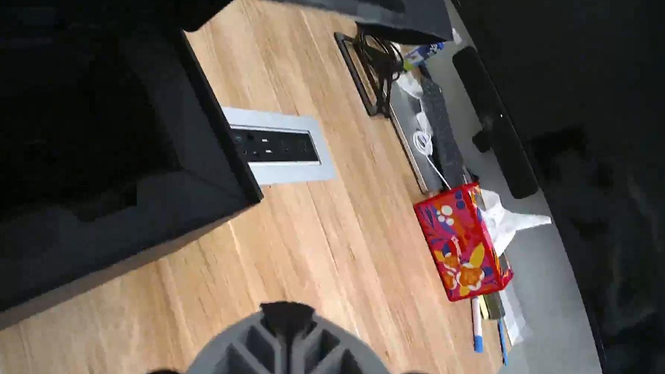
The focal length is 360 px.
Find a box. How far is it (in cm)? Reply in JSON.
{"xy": [470, 269], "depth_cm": 72.9}
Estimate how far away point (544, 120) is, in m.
0.88
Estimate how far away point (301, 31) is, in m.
0.73
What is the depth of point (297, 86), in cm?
65.4
